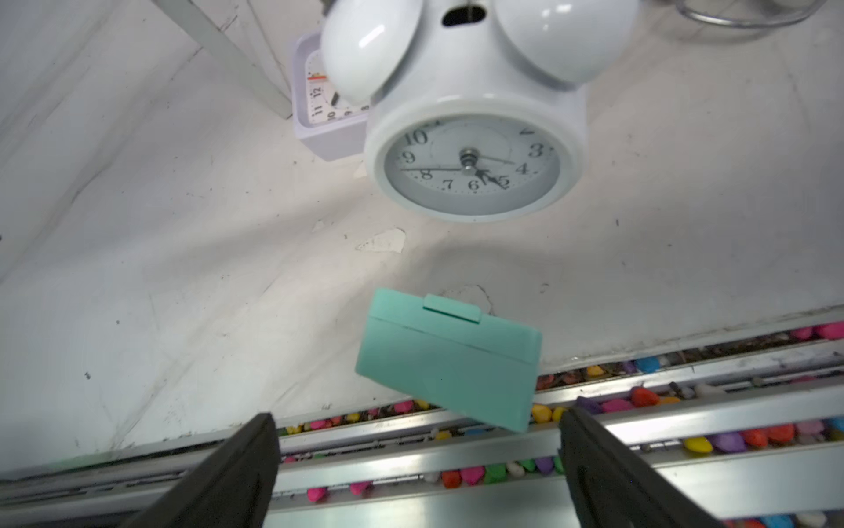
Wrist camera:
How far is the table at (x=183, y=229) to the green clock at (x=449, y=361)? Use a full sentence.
Measured in 3D, the distance from the table at (x=183, y=229) to the green clock at (x=449, y=361) is 250 mm.
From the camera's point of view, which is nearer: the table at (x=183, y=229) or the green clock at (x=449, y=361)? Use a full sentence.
Of the table at (x=183, y=229) and the green clock at (x=449, y=361), the lower depth value goes to the green clock.
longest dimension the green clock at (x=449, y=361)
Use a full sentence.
The longest side of the green clock at (x=449, y=361) is approximately 65 mm.
